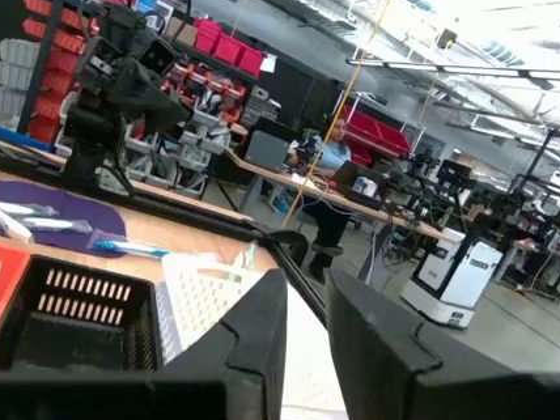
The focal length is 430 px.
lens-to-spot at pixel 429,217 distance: 3.26 metres.
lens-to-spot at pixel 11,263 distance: 0.35 metres.
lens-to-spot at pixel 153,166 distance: 2.31 metres.
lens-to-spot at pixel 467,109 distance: 5.27 metres.
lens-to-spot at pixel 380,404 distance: 0.07 metres.
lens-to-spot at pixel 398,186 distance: 3.41 metres.
